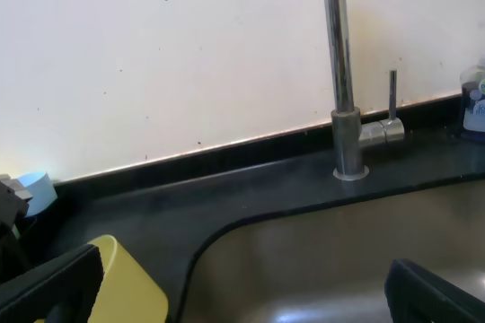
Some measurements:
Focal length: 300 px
The horizontal and vertical correction to target the yellow cup at x=129, y=280 is 9.1 cm left and 11.1 cm down.
With the gripper as reference, the faucet at x=344, y=100 sits to the right.
The yellow cup at x=129, y=280 is at a depth of 22.8 cm.
